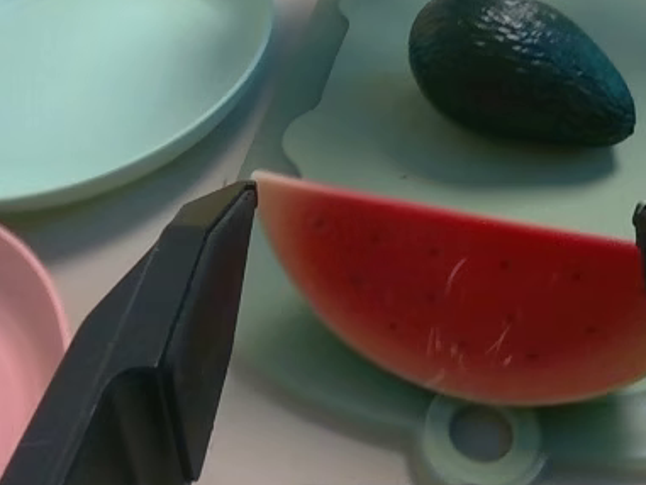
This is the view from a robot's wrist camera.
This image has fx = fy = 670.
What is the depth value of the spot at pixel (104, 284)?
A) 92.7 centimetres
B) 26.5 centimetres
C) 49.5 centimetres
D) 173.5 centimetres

B

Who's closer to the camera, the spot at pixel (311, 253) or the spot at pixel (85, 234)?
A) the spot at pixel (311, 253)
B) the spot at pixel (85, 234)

A

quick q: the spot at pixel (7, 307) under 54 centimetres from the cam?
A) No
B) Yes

B

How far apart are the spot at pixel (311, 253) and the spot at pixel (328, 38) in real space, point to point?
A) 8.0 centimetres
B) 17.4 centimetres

B

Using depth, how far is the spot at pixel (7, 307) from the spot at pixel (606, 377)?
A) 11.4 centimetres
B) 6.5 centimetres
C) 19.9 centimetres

C

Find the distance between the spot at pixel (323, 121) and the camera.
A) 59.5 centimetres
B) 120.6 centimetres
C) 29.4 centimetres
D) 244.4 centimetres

C

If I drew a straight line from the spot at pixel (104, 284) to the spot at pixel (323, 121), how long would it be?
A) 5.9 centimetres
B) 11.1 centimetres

B

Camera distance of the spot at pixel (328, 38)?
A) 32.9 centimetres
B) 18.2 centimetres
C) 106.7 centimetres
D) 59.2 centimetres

A

